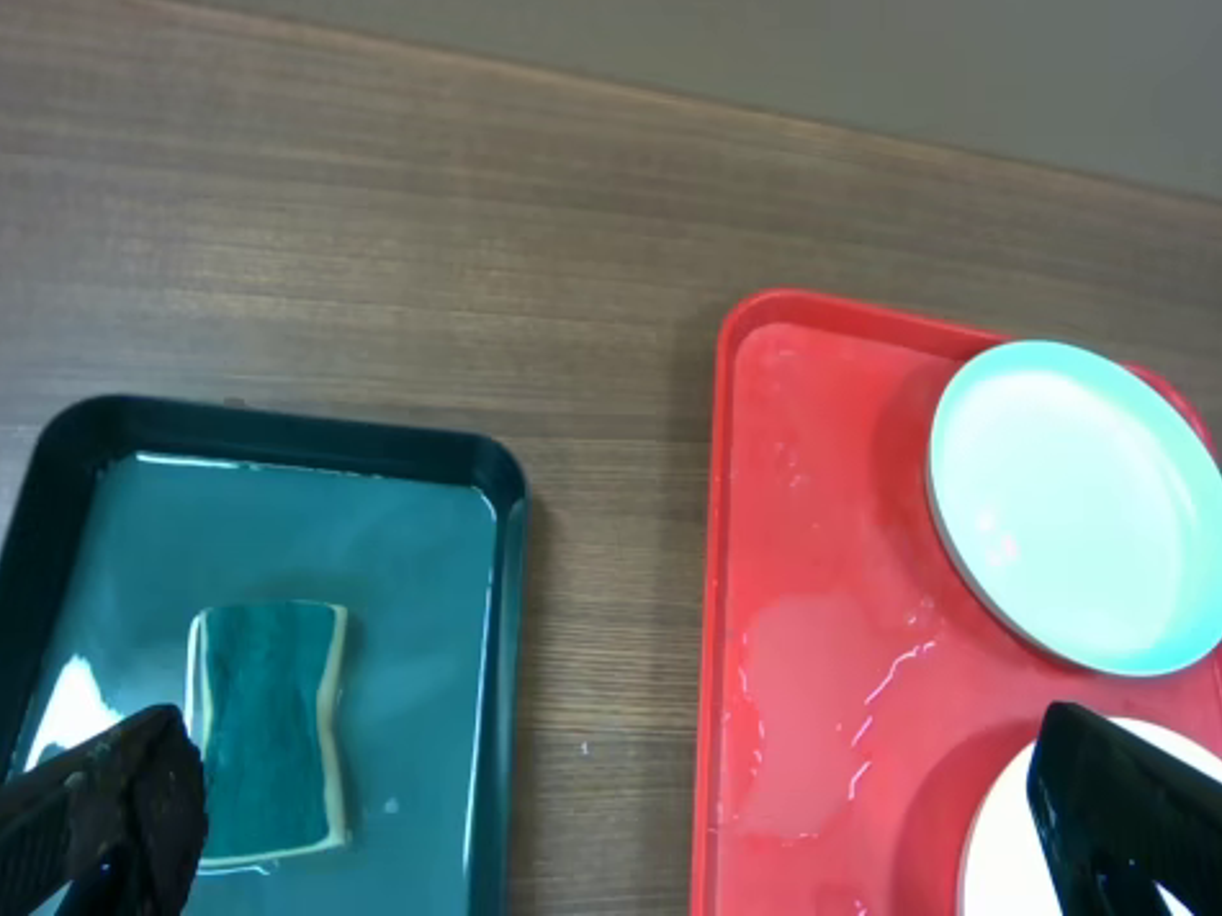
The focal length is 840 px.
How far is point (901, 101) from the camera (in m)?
0.516
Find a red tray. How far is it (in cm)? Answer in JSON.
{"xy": [875, 688], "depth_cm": 38.4}
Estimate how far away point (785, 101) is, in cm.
51.8
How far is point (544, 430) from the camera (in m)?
0.402
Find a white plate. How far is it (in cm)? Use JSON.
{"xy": [1086, 518], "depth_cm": 44.6}
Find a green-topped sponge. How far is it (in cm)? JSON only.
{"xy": [263, 647], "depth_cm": 30.8}
